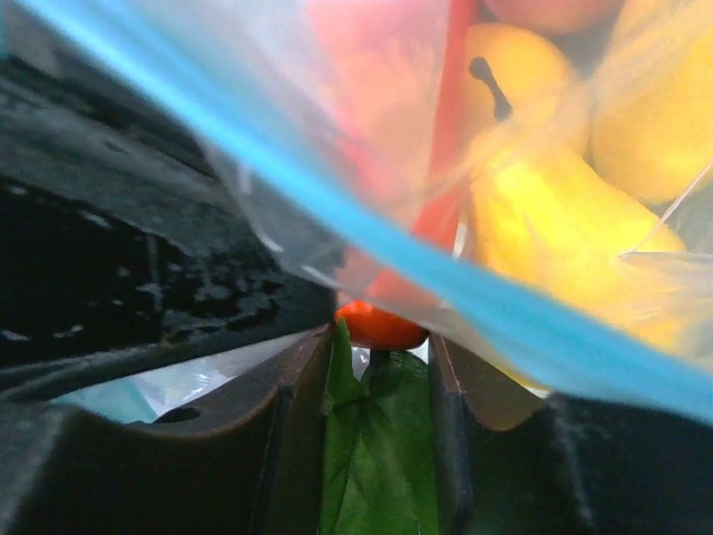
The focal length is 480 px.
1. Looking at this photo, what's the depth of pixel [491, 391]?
8.3 centimeters.
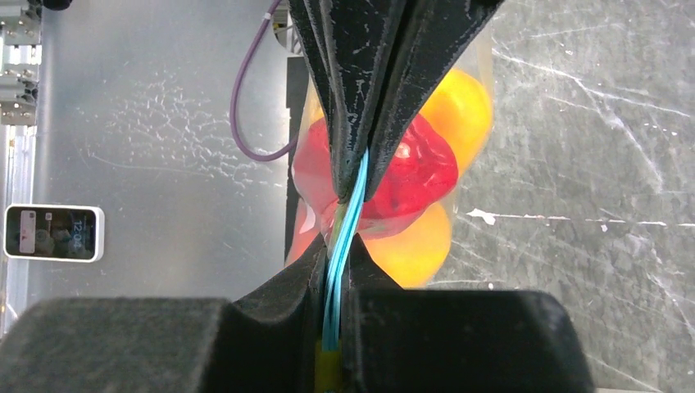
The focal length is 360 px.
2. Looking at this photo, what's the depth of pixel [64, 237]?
49.0 centimeters.
